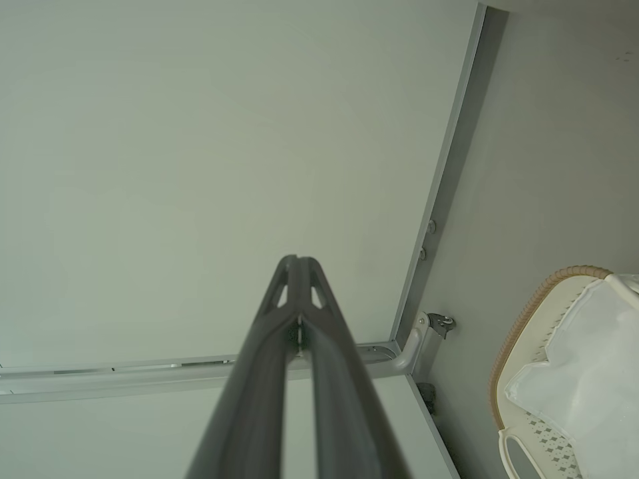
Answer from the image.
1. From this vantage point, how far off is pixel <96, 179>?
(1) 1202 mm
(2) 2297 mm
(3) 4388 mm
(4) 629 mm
4
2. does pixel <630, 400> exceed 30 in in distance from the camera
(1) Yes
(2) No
2
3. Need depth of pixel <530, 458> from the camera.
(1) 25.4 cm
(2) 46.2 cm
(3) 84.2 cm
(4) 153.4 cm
2
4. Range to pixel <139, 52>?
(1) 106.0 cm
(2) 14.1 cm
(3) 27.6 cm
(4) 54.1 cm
4
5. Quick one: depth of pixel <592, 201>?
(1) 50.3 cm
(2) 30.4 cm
1
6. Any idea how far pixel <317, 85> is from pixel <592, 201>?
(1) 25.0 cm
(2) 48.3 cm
2
